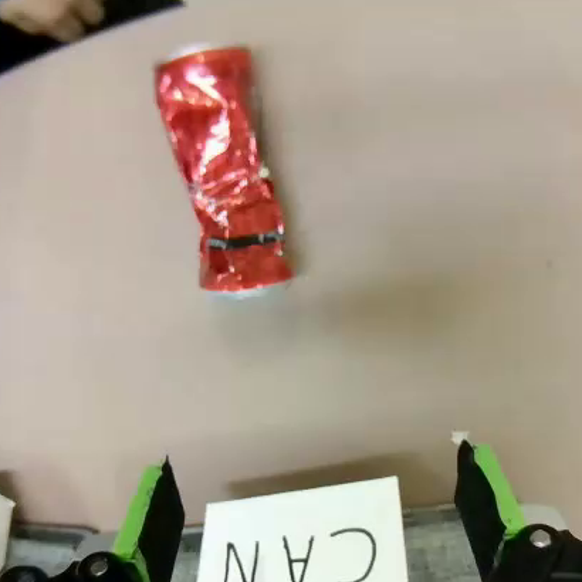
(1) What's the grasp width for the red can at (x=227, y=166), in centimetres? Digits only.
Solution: 3.9
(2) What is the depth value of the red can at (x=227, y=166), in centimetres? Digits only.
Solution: 23.5
